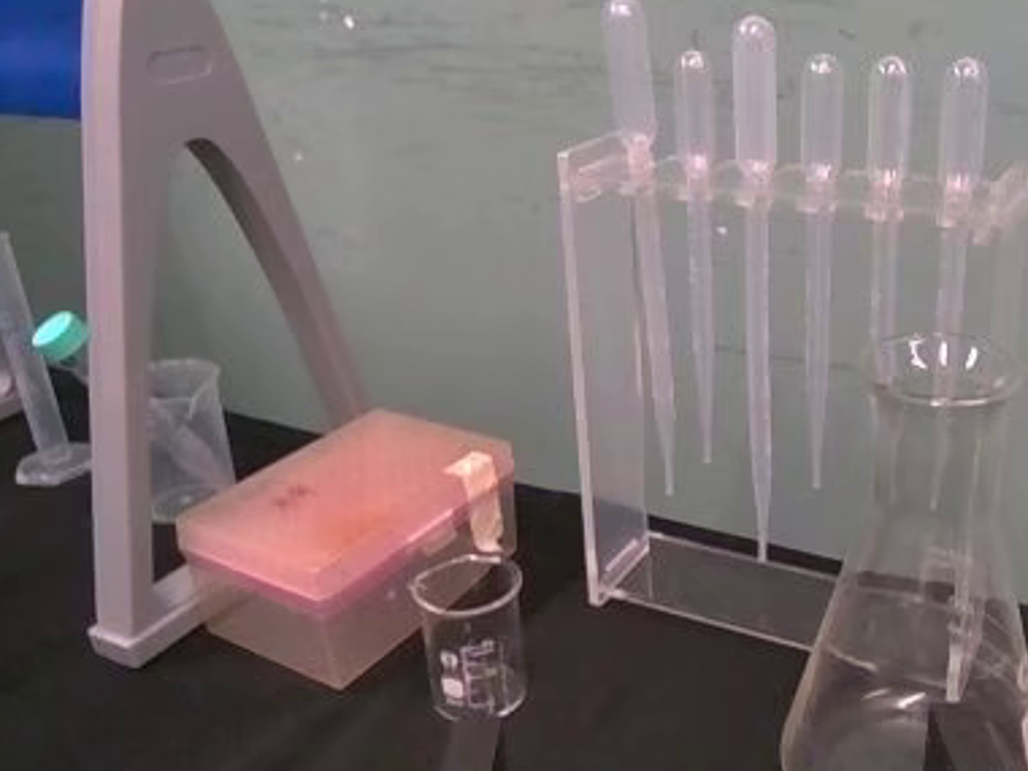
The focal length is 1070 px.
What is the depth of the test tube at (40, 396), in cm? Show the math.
Real span ≈ 13.1 cm
Edges: (9, 239), (57, 483)
Span in pixels = √((57 - 9)² + (483 - 239)²) = 249 px
Distance = focal length · real span / span in pixels = 1070 · 13.1 / 249 = 56.3 cm
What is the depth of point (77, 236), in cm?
109.7
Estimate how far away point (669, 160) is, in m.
0.39
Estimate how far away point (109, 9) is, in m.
0.37
